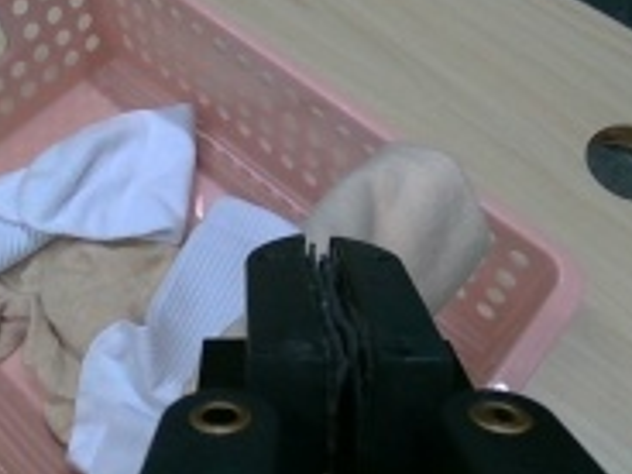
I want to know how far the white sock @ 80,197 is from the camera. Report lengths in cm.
~35.9 cm.
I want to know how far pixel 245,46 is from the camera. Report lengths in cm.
~33.4 cm.
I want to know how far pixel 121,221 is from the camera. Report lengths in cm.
~35.7 cm.
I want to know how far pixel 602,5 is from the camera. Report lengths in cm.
~131.5 cm.
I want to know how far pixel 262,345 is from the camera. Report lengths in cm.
~8.0 cm.
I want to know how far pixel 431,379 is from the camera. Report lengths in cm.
~7.8 cm.
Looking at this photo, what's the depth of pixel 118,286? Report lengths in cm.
~33.9 cm.
